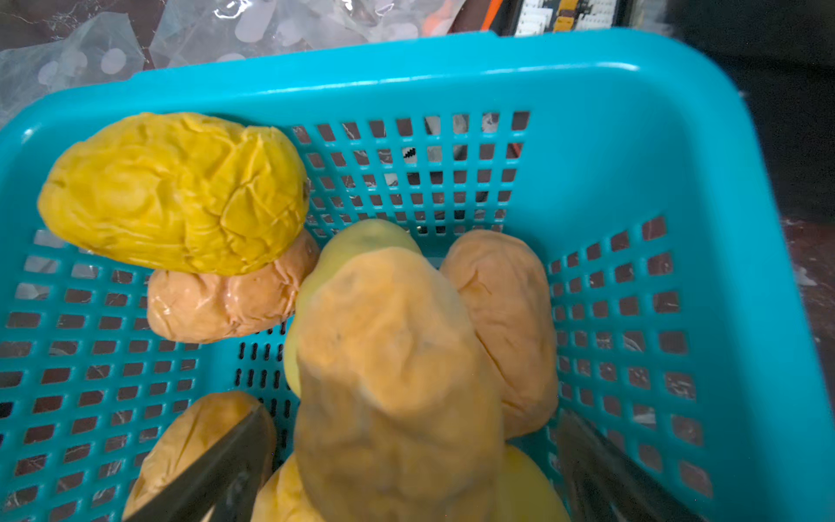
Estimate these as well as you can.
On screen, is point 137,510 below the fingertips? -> yes
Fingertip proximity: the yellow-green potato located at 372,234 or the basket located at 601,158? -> the yellow-green potato
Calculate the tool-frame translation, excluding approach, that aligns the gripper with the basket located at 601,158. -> right by 67 mm, up by 71 mm
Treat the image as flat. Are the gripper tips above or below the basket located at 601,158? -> below
